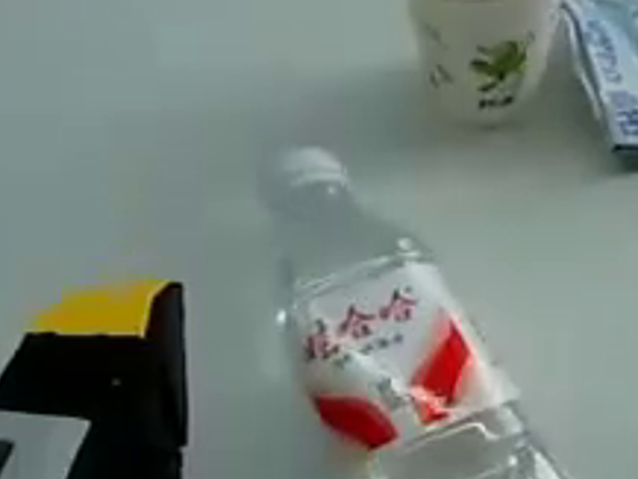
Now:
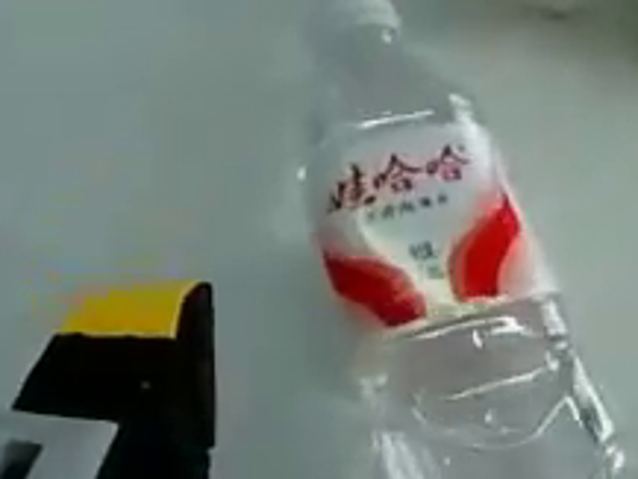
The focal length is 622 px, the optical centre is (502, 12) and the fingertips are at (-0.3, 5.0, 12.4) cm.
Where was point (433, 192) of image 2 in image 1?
[389, 333]
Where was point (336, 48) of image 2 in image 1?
[289, 203]
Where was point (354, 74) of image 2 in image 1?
[308, 229]
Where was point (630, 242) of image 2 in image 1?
[585, 329]
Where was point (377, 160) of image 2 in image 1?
[338, 312]
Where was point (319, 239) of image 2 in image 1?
[300, 379]
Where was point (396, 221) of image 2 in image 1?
[361, 363]
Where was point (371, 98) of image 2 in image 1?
[327, 252]
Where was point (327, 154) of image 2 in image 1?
[297, 306]
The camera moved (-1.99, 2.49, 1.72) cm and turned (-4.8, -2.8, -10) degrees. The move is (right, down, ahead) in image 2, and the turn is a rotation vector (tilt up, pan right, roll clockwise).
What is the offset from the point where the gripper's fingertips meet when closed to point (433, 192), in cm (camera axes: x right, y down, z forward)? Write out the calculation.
In image 1: (389, 333)
Lens distortion: too large to triangulate
Depth ≈ 13.5 cm
Right of the camera = (x − centre x) × depth ÷ focal length = (433 − 502) × 13.5 ÷ 622 = -1.5 cm
Down from the camera = (y − centre y) × depth ÷ focal length = (192 − 12) × 13.5 ÷ 622 = 3.9 cm
From the fingertips = (right, down, depth) − fingertips = (-1.5, 3.9, 13.5) − (-0.3, 5.0, 12.4) = (-1.2, -1.1, 1.1) cm
If I closed now, would that point be between the fingertips? maybe
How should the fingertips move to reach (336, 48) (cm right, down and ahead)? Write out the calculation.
In image 1: (289, 203)
Lens distortion: too large to triangulate
Depth ≈ 18.3 cm
Right of the camera = (x − centre x) × depth ÷ focal length = (336 − 502) × 18.3 ÷ 622 = -4.9 cm
Down from the camera = (y − centre y) × depth ÷ focal length = (48 − 12) × 18.3 ÷ 622 = 1.1 cm
From the fingertips = (right, down, depth) − fingertips = (-4.9, 1.1, 18.3) − (-0.3, 5.0, 12.4) = (-4.6, -3.9, 5.9) cm
If I closed now, would that point be between the fingertips? no
